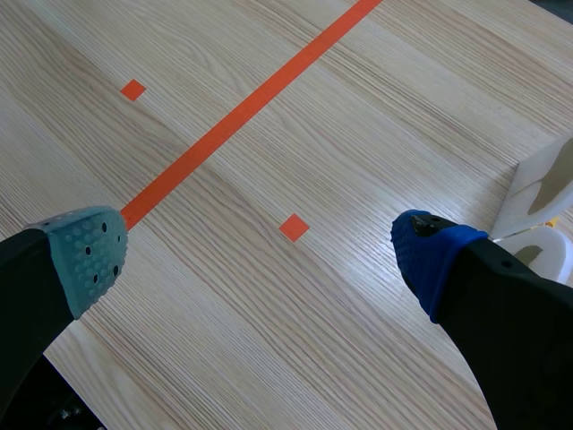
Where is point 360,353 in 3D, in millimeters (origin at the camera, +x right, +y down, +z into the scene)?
(55, 112, 280)

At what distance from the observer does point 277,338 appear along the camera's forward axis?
0.923 feet

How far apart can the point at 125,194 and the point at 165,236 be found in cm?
5.6

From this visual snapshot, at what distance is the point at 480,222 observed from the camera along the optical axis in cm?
32.1

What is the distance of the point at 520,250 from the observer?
10.10 inches

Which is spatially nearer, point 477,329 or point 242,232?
point 477,329

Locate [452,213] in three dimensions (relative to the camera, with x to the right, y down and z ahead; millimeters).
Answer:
(149, 0, 323)

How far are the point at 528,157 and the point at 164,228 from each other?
1.119ft

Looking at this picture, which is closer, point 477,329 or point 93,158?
point 477,329

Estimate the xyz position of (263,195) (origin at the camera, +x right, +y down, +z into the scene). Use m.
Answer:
(-0.026, -0.016, 0.321)

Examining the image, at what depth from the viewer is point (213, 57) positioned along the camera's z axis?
369mm

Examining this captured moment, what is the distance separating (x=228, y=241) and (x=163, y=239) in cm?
5.7

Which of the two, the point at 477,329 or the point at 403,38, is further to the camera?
the point at 403,38

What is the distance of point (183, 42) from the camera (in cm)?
37.4

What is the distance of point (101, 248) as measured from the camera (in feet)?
0.339

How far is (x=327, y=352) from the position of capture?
0.917 ft

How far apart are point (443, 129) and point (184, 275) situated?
285 millimetres

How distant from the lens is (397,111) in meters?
0.356

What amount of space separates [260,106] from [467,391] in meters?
0.311

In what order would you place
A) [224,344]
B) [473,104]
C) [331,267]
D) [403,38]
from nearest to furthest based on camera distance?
[224,344], [331,267], [473,104], [403,38]

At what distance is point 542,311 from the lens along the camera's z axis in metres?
0.063

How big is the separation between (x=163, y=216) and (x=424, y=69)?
1.014 ft

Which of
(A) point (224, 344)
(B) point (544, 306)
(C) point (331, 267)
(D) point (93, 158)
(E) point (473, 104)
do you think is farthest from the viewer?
(E) point (473, 104)
